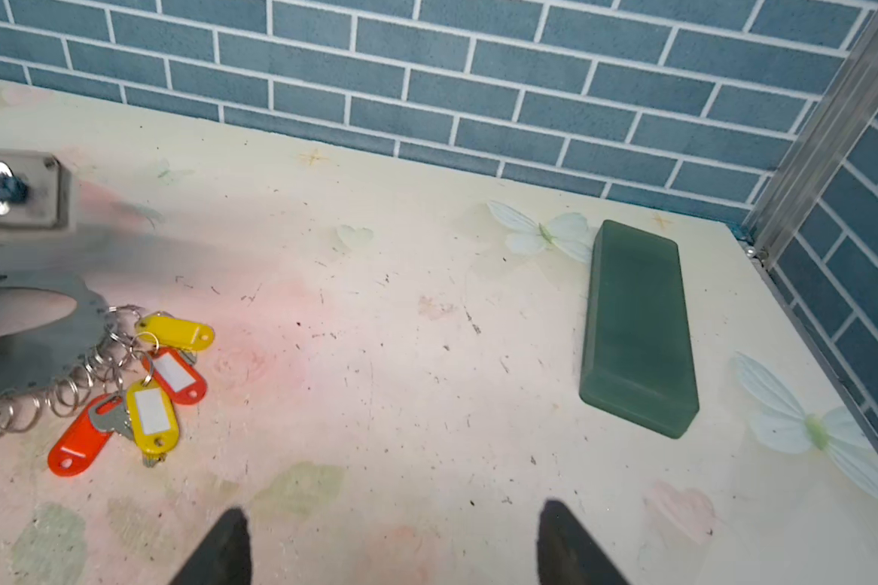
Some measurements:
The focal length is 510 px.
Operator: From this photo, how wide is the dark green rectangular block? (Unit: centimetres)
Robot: I'd say 7.8 cm.
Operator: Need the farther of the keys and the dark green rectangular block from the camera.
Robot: My answer is the dark green rectangular block.
